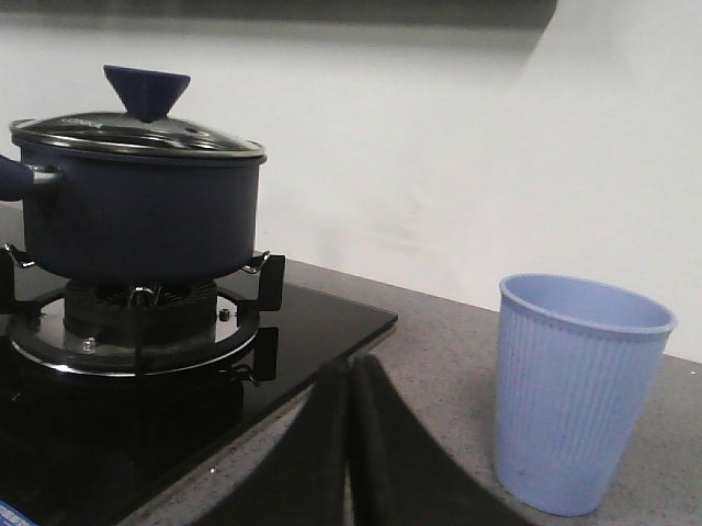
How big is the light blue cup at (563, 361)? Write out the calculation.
Actual size ≈ 12.3 cm
Edges: (511, 491), (596, 282)
Size in the image = √((596 − 511)² + (491 − 282)²) = 226 px
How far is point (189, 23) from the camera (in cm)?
69.8
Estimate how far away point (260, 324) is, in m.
0.453
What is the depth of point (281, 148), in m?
0.661
